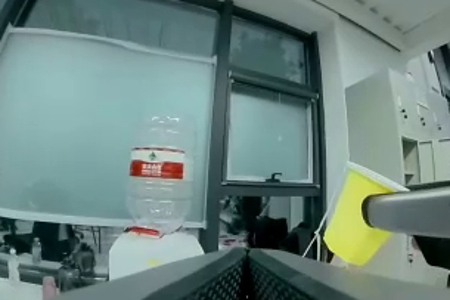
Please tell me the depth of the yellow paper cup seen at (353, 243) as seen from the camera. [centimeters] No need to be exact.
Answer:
~17 centimeters
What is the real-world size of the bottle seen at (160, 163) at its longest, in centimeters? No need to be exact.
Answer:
~39 centimeters
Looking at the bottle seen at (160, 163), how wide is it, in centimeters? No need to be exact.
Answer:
~21 centimeters
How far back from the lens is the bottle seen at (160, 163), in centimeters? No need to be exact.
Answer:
~69 centimeters
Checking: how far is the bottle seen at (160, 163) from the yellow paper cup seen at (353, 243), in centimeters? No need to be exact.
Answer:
~63 centimeters
